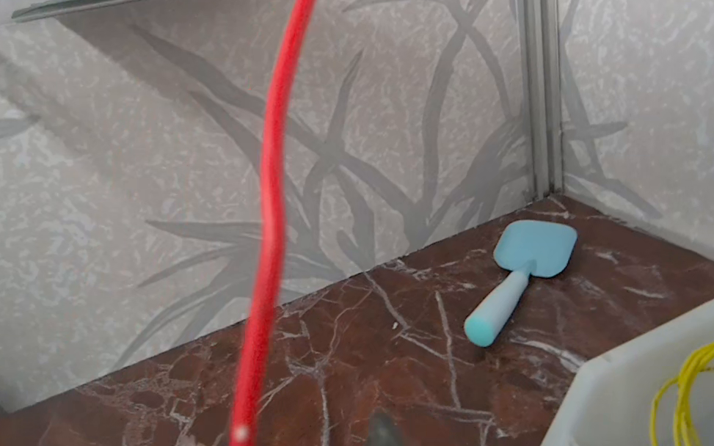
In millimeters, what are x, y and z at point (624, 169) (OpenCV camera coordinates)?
(309, -64, 617)

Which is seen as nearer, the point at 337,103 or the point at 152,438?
the point at 152,438

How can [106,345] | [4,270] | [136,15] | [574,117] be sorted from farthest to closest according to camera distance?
[574,117] > [106,345] > [4,270] > [136,15]

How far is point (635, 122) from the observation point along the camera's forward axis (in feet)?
1.905

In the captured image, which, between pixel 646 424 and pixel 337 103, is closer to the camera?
pixel 646 424

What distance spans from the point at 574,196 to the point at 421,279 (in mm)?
276

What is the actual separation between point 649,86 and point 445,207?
264 mm

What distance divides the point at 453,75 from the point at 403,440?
1.334 feet

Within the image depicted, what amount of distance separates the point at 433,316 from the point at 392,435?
1.387ft

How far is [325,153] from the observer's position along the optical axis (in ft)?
1.946

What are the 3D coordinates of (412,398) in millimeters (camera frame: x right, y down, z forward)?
(41, 128, 426)

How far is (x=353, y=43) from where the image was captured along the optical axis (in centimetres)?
56.0

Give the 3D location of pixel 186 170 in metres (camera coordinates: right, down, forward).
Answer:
(-0.192, -0.056, 0.533)

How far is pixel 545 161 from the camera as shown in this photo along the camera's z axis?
0.695 metres

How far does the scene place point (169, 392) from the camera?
47.0cm

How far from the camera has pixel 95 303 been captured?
1.781 ft

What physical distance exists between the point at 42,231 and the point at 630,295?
57.7cm

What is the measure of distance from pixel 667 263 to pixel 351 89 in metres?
0.357

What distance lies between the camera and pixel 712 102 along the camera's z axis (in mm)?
500

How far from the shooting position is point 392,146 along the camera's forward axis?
62.6 cm

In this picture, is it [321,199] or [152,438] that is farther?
[321,199]

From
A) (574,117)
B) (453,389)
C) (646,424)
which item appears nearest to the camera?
(646,424)

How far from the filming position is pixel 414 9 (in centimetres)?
57.5
